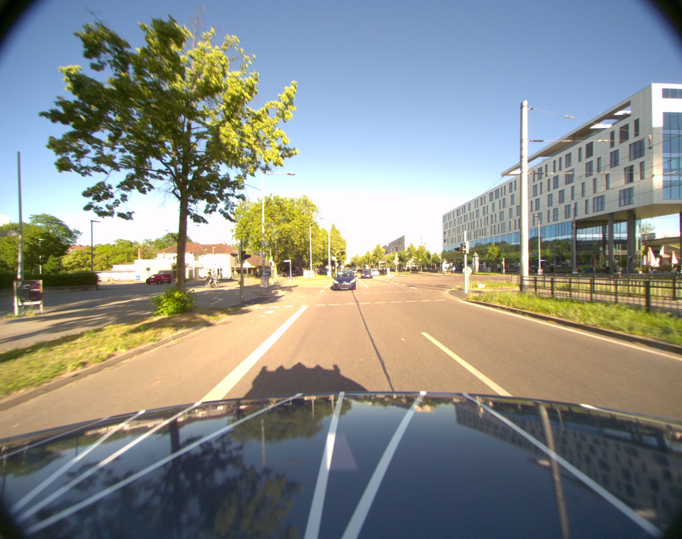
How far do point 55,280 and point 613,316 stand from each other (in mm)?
32528

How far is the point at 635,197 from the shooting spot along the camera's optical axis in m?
37.8

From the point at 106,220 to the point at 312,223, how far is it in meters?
34.2

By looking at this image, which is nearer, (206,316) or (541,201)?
(206,316)

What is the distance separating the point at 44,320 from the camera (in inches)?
329

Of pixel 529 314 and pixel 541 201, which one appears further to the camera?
pixel 541 201

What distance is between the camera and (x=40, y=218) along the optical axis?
79826mm

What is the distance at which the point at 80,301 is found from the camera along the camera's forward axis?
13.7 metres

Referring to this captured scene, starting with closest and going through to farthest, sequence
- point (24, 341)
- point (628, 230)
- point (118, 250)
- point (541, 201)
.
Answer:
point (24, 341), point (628, 230), point (541, 201), point (118, 250)

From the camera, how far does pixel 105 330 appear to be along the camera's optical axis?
23.0 ft

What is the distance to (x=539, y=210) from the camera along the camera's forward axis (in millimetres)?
56219

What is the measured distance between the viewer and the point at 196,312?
837 cm

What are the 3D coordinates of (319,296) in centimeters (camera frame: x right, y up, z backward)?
(-155, -160, -1592)

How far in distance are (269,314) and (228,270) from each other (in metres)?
49.5

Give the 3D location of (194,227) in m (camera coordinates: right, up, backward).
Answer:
(-4.87, 1.47, -7.89)

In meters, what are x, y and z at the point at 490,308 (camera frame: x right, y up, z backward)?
(5.34, -1.30, -8.62)

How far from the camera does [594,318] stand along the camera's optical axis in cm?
625

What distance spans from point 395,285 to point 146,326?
59.9 ft

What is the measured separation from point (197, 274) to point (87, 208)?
181ft

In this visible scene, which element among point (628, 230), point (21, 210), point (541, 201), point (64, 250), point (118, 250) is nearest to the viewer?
point (21, 210)

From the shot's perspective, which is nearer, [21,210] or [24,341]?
[24,341]

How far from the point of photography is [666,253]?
2158 inches

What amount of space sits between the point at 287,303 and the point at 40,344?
27.5 ft
